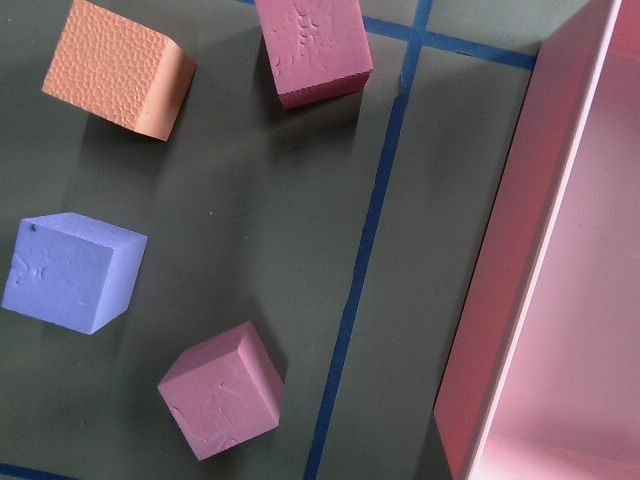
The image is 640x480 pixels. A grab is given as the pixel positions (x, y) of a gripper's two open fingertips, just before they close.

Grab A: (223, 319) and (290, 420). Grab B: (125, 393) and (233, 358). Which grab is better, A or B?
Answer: A

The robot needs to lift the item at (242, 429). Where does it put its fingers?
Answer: [[189, 340], [285, 416]]

